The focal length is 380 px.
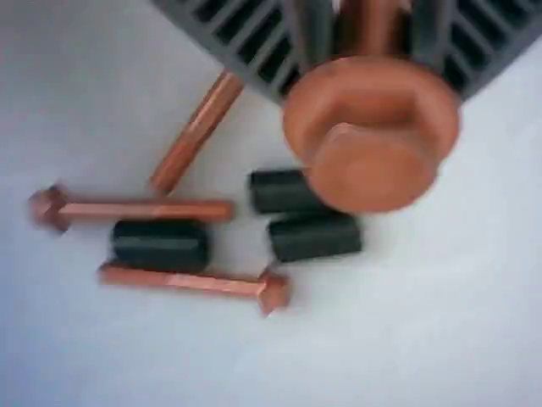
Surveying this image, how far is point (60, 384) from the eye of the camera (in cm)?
26.9

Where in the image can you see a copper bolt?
[368, 136]

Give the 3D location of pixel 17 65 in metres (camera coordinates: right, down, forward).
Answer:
(-0.187, -0.101, 0.294)

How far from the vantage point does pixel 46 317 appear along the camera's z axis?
0.904 feet

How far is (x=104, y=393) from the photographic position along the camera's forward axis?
0.892 ft

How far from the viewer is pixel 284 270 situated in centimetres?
30.2

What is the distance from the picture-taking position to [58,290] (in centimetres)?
27.9

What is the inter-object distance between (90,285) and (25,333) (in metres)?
0.053

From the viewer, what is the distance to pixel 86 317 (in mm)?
279

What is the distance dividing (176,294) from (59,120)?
15.8 cm

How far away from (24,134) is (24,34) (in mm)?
79

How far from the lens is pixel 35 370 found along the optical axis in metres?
0.269

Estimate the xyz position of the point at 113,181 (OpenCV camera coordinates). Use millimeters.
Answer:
(-113, -13, 293)

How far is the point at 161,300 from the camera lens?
28.8 cm

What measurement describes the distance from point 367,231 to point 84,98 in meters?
0.247
